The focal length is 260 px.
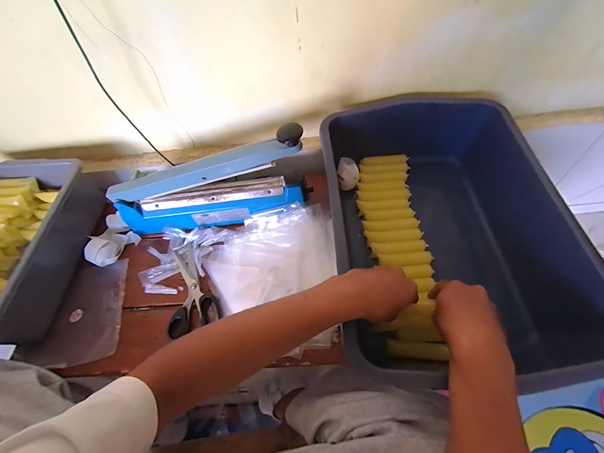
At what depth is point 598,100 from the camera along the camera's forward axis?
616 millimetres

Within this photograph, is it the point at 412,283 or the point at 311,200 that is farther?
the point at 311,200

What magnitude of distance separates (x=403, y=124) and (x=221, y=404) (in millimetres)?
814

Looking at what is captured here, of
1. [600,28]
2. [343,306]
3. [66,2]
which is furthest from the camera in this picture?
[600,28]

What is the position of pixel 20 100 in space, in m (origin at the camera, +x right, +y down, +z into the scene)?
(-0.647, -0.289, 0.605)

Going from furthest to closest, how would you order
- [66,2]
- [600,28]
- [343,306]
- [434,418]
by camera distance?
[600,28], [66,2], [434,418], [343,306]

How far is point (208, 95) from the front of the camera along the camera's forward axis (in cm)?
57.2

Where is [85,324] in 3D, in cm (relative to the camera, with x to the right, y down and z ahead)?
(-43.4, 19.6, 52.9)

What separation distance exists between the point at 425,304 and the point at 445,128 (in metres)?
0.384

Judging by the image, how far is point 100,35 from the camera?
0.442 metres

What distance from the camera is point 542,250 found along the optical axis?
1.391 feet

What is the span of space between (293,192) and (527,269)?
435 millimetres

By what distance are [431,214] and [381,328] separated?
27.0 cm

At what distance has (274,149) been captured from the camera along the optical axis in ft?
1.528

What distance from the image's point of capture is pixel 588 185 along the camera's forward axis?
78.9 cm

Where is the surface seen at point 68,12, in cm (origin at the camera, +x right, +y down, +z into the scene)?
(-34.8, -31.9, 39.2)

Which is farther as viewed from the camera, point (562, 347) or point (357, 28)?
point (357, 28)

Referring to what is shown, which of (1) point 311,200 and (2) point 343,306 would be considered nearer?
(2) point 343,306

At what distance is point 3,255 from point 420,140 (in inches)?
37.64

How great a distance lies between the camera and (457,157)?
598mm

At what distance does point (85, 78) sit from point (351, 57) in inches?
25.33

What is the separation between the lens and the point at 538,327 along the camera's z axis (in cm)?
42.5

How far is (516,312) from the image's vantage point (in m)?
0.459
